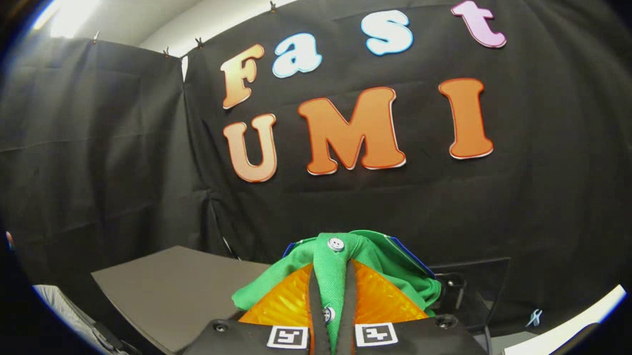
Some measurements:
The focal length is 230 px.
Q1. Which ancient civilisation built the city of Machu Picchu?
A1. Machu Picchu was built by the Inca civilisation.

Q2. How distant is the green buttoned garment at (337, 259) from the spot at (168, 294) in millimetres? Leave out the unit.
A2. 416

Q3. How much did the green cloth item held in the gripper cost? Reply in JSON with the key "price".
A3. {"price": "can't tell from the photo"}

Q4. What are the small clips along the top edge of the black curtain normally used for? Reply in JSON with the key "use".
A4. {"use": "holding fabric in place"}

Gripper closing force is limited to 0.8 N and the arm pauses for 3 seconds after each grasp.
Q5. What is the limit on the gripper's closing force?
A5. 0.8 N

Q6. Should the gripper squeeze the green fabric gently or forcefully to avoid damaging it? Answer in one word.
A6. Gently

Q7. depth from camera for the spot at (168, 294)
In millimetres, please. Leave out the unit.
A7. 331

